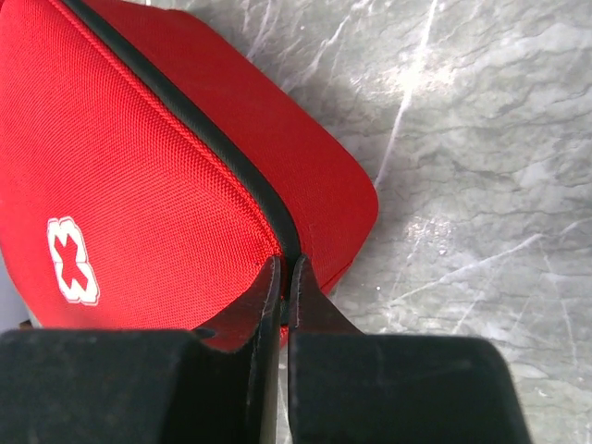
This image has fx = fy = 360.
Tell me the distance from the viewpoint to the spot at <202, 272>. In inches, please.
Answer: 6.1 in
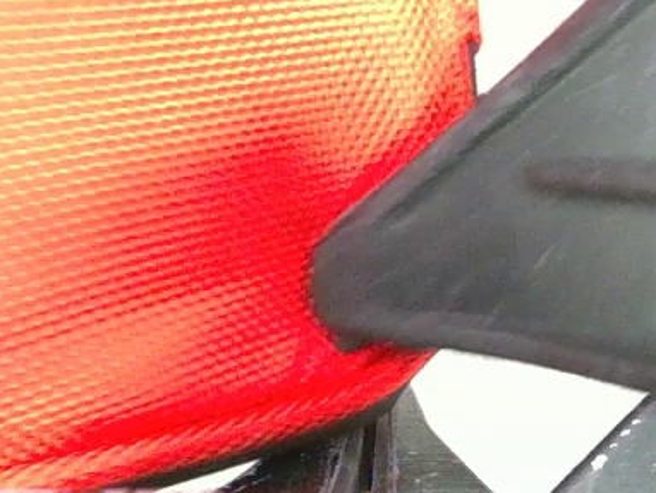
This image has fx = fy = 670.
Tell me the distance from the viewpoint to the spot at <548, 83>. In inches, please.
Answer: 3.1 in
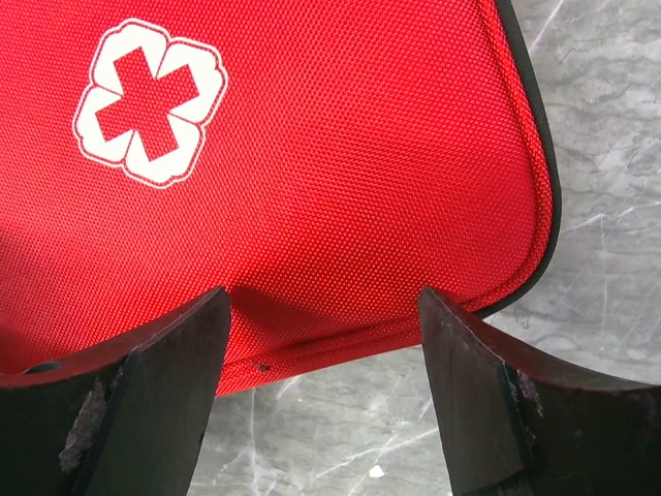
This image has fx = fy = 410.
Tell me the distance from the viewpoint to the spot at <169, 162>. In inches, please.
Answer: 6.2 in
